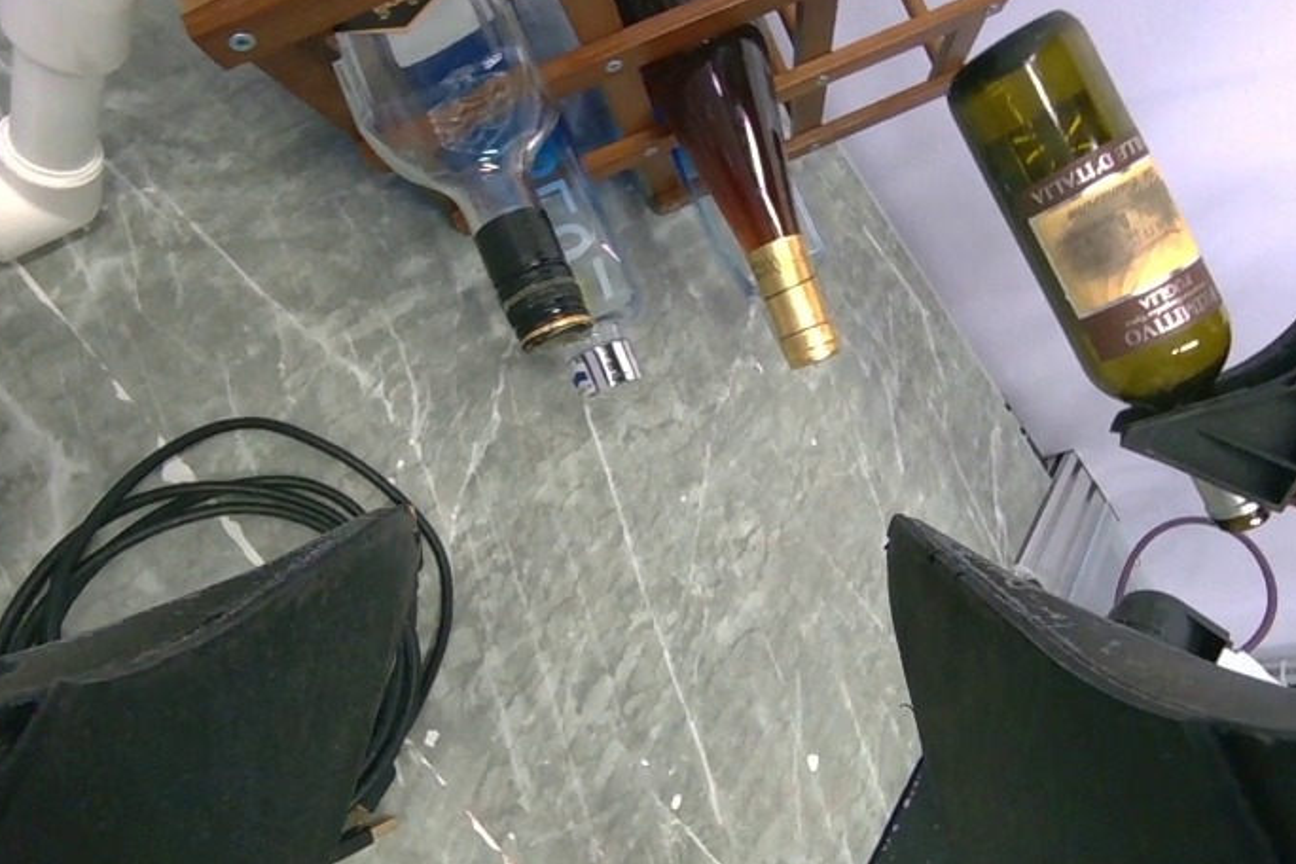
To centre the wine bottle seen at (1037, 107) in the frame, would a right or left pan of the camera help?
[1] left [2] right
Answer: 2
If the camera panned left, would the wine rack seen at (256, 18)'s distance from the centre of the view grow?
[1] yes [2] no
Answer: 2
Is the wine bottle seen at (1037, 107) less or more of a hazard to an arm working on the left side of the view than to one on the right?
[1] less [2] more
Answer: 1
